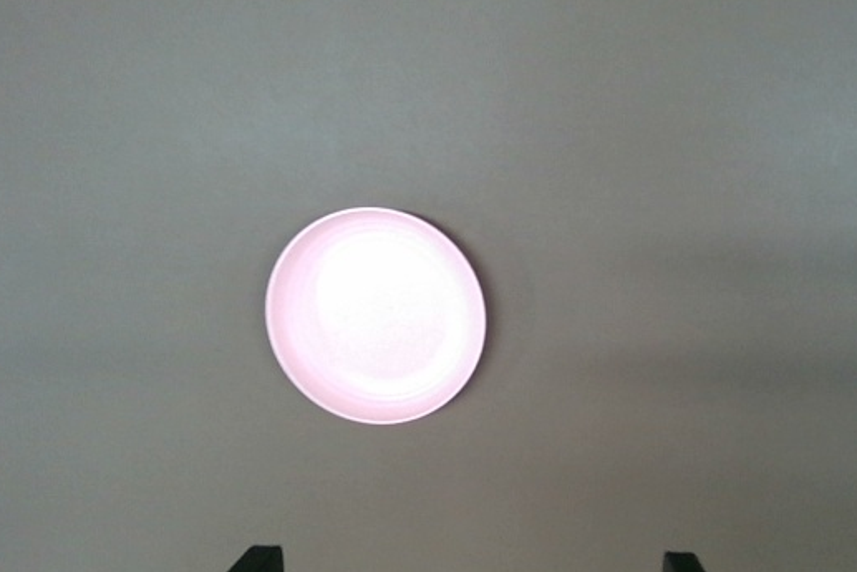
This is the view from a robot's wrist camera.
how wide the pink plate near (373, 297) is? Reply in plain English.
The physical width of the pink plate near (373, 297) comes out to 19.6cm.

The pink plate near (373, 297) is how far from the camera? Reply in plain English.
The range from the camera to the pink plate near (373, 297) is 58.9cm.

